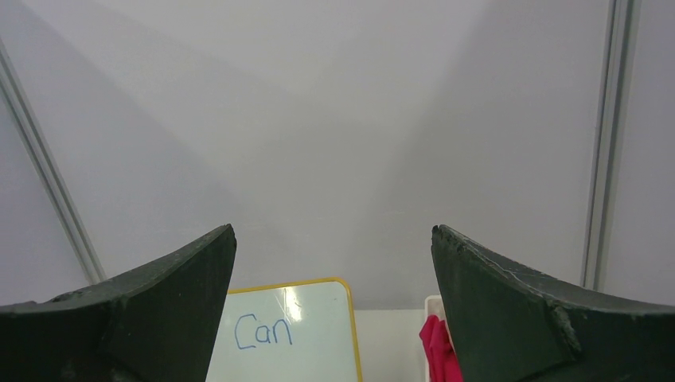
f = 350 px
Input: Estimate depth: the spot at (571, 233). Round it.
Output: 69 cm
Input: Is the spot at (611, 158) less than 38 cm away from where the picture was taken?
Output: No
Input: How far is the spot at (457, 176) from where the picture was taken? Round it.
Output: 69 cm
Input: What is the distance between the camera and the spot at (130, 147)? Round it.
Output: 78 cm
